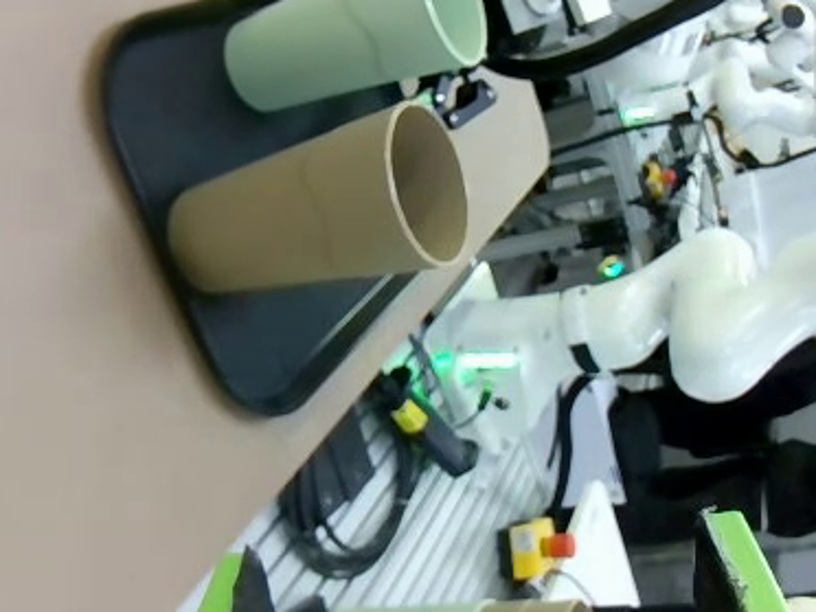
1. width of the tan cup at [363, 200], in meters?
Around 0.069 m
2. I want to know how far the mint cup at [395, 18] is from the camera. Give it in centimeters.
Around 42.5 cm
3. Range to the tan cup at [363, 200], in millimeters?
Around 357 mm
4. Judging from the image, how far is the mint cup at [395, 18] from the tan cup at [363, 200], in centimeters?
Around 13.0 cm
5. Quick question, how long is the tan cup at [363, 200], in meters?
Around 0.165 m
